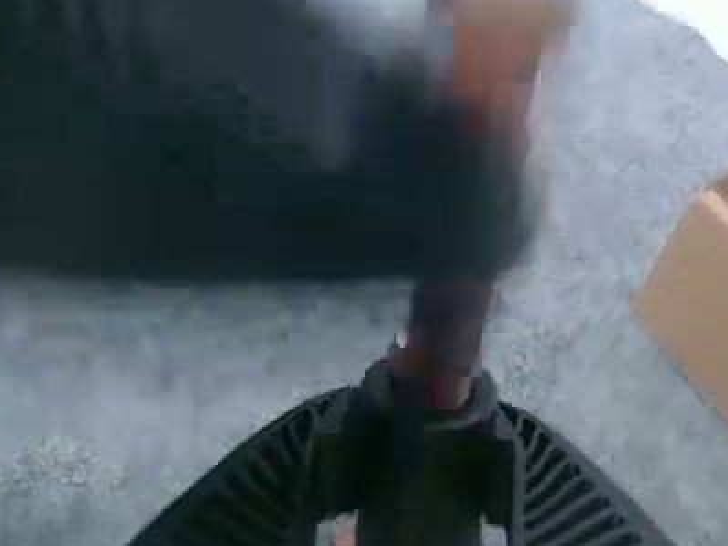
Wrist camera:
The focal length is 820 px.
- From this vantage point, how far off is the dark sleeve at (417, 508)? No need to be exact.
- about 12 centimetres
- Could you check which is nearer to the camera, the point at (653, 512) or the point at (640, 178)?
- the point at (653, 512)
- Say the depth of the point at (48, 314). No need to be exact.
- about 29 centimetres
